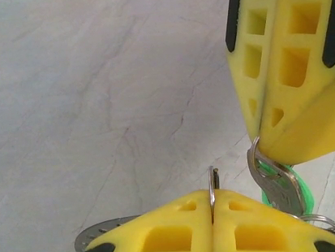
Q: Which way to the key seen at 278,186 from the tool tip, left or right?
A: right
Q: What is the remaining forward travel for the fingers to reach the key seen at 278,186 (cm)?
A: 1.0 centimeters
